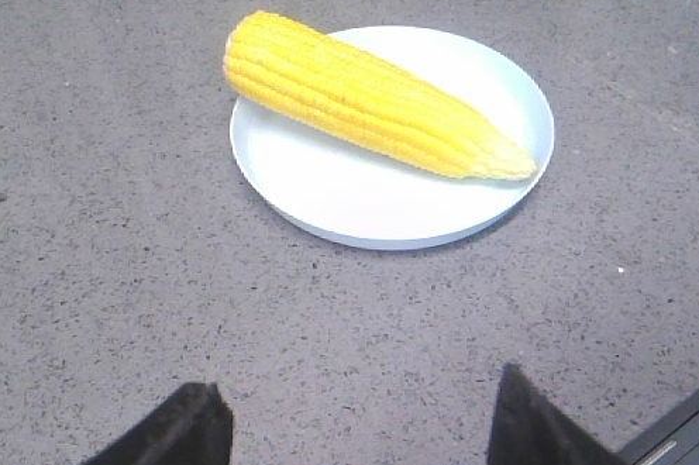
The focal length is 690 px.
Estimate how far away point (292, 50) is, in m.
0.37
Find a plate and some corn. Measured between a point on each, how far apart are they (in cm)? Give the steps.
Plate: at (348, 193), depth ≈ 37.9 cm
Corn: at (310, 76), depth ≈ 36.8 cm
Gap in the image plane ≈ 6.4 cm
Depth gap = 37.9 - 36.8 = 1.1 cm
Straight-line distance = √(gap in the image plane² + depth gap²) = √(6.4² + 1.1²) = 6.5 cm
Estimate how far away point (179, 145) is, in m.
0.41
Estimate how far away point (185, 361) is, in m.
0.32
